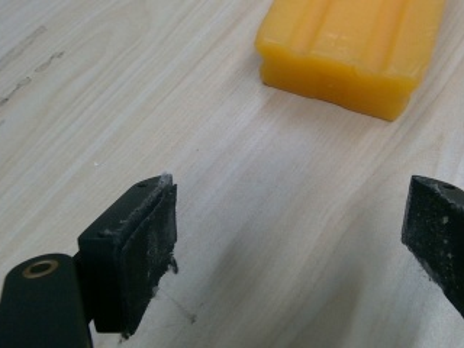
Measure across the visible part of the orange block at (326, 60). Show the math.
Actual span: about 6.8 cm
Edge pixels: (261, 60), (429, 60)
Apparent span = 429 - 261 = 168 px
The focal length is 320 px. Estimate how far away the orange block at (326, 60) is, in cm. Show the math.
Depth = focal length * actual span / apparent span = 320 * 6.8 / 168 = 13.0 cm
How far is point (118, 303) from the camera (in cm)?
6.7
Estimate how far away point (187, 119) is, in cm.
15.6
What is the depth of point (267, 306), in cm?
12.2
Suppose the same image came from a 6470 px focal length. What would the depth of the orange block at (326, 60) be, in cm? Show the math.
Depth = focal length * actual span / apparent span = 6470 * 6.8 / 168 = 261.9 cm
